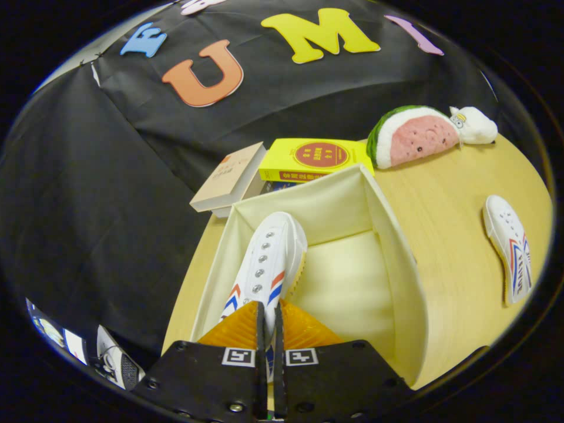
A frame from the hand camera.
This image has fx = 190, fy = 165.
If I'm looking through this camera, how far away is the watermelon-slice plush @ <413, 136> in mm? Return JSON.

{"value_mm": 326}

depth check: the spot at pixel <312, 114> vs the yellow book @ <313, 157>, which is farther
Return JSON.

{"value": "spot at pixel <312, 114>"}

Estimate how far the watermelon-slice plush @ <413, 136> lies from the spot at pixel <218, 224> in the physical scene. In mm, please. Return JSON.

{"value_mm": 591}

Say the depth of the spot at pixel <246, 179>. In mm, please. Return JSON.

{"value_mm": 463}

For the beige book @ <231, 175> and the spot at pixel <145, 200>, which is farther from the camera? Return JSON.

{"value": "spot at pixel <145, 200>"}

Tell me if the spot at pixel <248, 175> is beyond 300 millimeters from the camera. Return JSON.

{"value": true}

